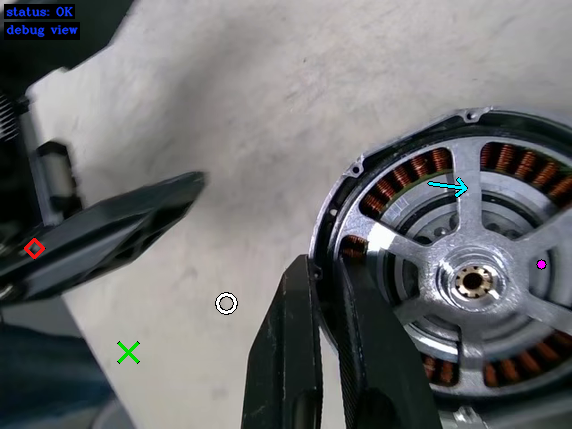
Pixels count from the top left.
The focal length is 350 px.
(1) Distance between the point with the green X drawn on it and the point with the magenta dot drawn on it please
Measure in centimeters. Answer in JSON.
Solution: {"result_cm": 17.8}
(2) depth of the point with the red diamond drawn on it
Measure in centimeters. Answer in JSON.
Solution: {"result_cm": 10.6}
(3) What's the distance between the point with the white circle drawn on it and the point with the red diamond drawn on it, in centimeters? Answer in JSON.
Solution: {"result_cm": 7.8}
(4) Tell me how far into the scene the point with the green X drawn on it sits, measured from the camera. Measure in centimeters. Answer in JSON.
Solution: {"result_cm": 17.7}
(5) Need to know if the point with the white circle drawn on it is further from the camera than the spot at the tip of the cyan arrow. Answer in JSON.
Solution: {"result": true}
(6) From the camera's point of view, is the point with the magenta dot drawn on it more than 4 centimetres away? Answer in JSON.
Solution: {"result": true}
